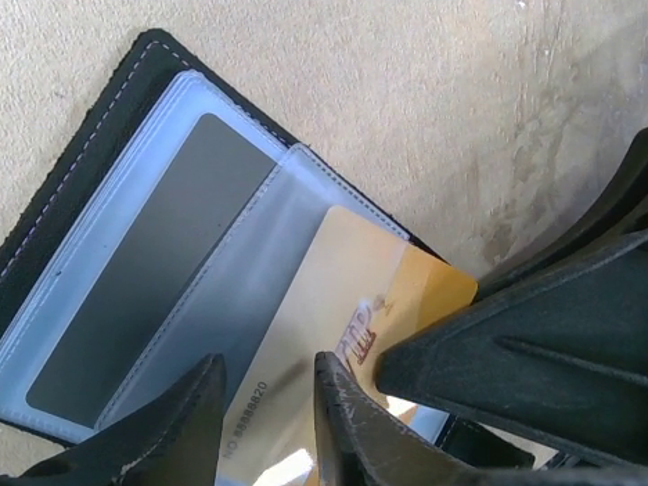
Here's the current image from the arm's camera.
depth reading for the point at 632,164 = 17.9 centimetres
depth reading for the point at 51,132 = 12.9 centimetres
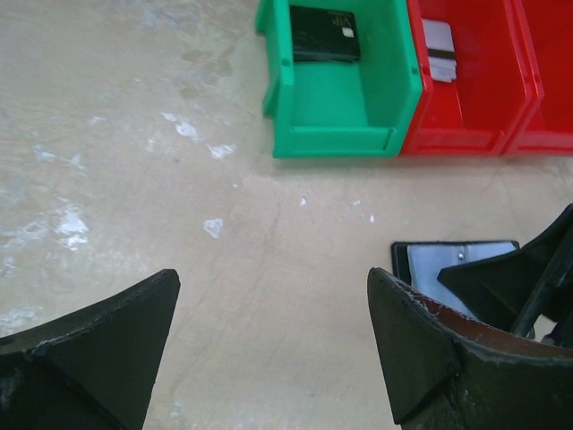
depth reading for the point at 274,159 = 32.7 centimetres
depth reading for the point at 377,252 = 33.6 centimetres
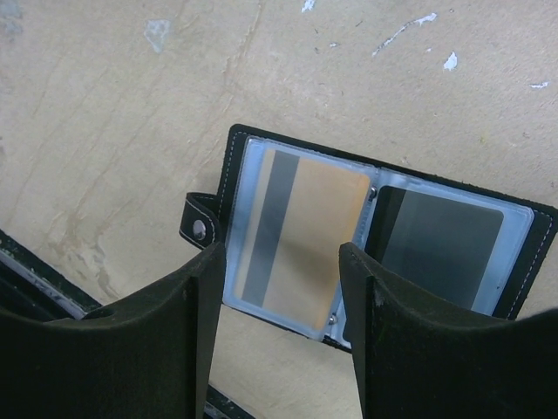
depth reading for the point at 430,247 = 15.8 centimetres
depth reading for the point at 509,74 = 14.4 centimetres
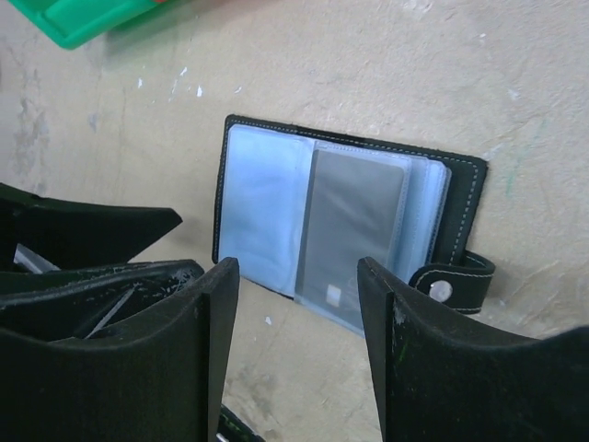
depth reading for the point at 135,104 = 29.4 centimetres
depth reading for the point at 188,395 = 8.2 centimetres
